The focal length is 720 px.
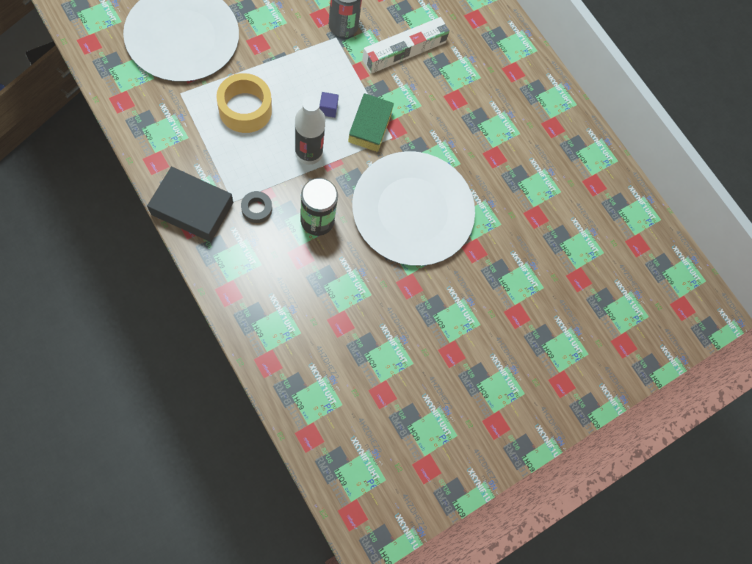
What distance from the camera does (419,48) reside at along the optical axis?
1519 mm

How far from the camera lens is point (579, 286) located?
55.66 inches

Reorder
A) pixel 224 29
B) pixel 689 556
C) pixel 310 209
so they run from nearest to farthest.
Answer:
pixel 310 209 → pixel 224 29 → pixel 689 556

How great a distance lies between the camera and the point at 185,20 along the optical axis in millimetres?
1499

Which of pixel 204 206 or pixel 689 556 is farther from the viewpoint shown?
pixel 689 556

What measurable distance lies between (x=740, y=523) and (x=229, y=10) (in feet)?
6.837

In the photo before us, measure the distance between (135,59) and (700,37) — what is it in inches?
89.81

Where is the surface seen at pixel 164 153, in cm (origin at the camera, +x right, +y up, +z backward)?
(-41.1, 24.9, -140.5)

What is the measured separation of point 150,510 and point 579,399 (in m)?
1.328

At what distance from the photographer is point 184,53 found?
4.836 feet

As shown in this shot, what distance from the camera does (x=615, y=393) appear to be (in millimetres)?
1354

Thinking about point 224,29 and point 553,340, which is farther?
point 224,29

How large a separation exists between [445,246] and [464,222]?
0.214ft

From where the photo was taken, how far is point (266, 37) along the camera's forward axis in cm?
151.3

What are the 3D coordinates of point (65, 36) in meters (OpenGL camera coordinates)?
(-0.628, 0.497, -1.461)

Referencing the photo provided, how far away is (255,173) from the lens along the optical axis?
141.1cm

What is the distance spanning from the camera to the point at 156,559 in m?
2.030
